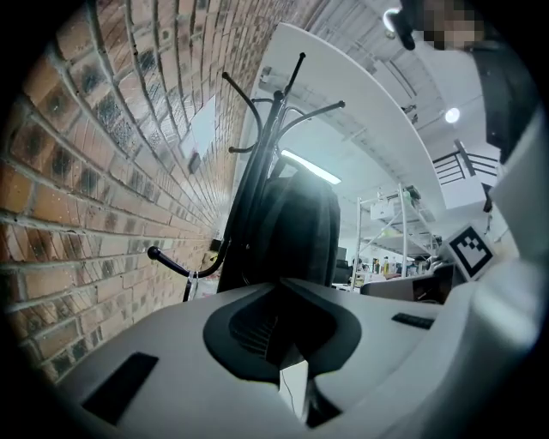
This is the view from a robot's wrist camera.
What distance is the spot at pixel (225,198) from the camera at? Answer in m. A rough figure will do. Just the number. 2.18
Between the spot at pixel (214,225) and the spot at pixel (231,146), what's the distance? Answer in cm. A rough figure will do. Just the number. 119
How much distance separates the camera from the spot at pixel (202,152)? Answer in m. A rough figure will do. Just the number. 0.59
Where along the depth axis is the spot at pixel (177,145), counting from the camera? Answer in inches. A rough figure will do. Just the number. 14
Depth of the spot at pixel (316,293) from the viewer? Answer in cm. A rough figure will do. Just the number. 8
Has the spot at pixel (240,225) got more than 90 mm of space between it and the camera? yep
